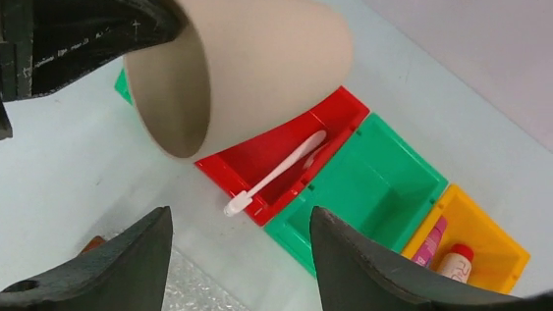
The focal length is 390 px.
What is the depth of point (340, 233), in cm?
11.1
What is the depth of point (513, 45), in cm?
48.9
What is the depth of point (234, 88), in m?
0.155
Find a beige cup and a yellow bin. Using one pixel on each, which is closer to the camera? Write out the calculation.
Beige cup: at (256, 56), depth ≈ 16.0 cm
Yellow bin: at (499, 262), depth ≈ 44.3 cm
Depths: 16.0 < 44.3
Closer to the camera: beige cup
